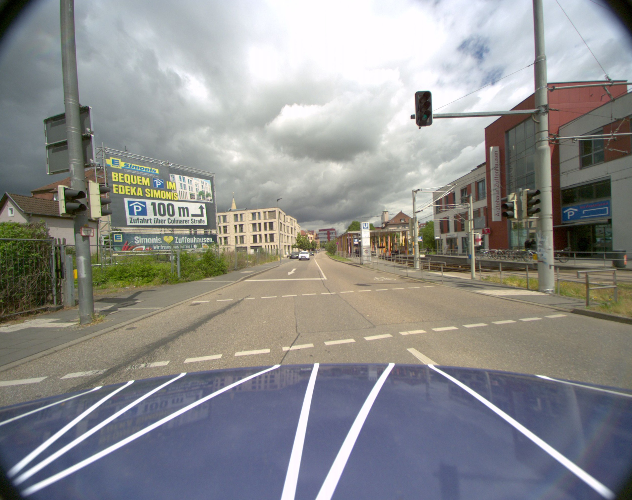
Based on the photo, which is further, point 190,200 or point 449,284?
point 190,200

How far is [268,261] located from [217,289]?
20.8 metres

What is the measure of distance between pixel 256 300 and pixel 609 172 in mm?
28052

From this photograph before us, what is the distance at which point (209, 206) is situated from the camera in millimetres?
16482

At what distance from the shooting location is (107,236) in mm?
27104

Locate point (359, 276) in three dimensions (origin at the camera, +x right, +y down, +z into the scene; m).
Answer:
(2.58, 1.48, 13.69)

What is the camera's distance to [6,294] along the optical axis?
17.3 ft

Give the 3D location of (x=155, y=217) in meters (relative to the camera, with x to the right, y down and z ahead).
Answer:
(-10.05, -2.18, 13.75)

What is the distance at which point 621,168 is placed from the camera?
55.0 feet

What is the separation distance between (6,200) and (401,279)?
29.9 meters

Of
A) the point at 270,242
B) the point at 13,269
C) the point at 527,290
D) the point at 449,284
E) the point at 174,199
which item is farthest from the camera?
the point at 270,242

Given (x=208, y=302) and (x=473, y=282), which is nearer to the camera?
(x=208, y=302)

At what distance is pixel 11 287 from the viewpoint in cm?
541

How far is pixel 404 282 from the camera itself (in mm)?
11214

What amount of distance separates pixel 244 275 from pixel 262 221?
174ft

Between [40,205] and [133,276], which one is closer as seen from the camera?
[133,276]

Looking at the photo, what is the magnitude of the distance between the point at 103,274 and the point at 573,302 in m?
19.3

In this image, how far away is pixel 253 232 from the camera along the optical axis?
66.4m

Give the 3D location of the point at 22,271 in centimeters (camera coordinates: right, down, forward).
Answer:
(-740, 47, 557)

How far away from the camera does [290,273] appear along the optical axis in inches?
649

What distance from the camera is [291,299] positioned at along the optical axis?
7807 millimetres

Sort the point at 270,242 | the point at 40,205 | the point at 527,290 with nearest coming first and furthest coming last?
the point at 527,290 < the point at 40,205 < the point at 270,242

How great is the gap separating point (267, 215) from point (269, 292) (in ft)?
194
